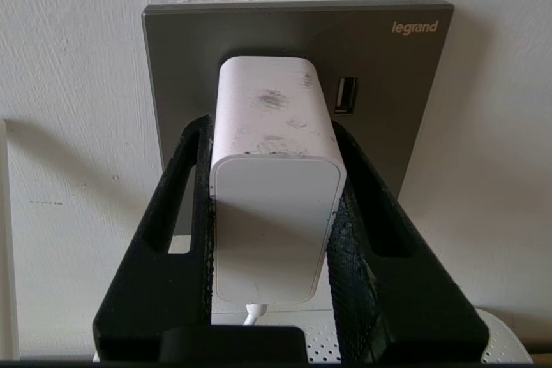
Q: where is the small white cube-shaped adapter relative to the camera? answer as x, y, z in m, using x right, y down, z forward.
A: (0.011, 0.004, 0.091)
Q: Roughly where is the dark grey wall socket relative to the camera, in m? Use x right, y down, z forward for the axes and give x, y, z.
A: (0.041, -0.031, 0.120)
